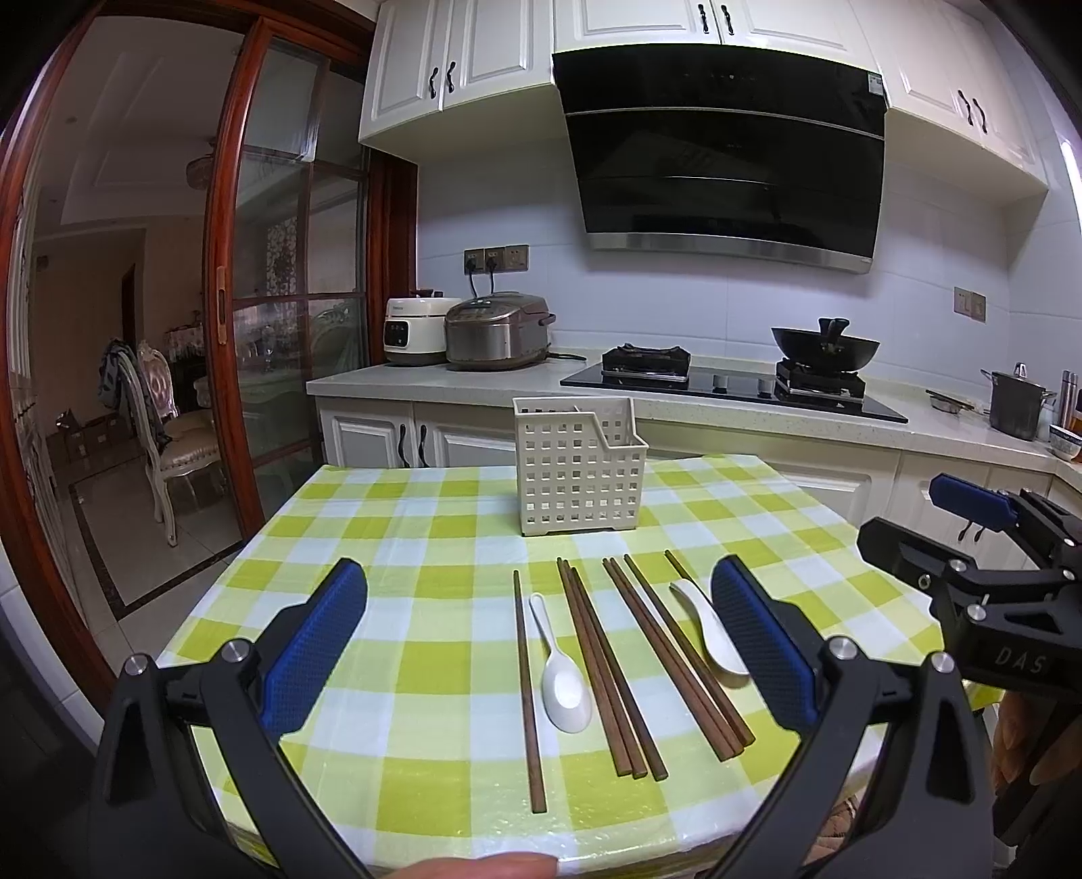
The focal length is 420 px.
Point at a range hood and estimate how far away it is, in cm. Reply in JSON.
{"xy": [734, 151], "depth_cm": 81.6}
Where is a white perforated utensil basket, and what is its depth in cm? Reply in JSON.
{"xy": [580, 453], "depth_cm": 45.4}
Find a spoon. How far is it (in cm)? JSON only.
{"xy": [565, 697], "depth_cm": 24.6}
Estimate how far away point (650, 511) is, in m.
0.540
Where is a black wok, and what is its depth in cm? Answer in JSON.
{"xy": [828, 352], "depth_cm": 77.1}
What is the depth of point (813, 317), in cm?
108.1
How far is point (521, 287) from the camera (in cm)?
141.0
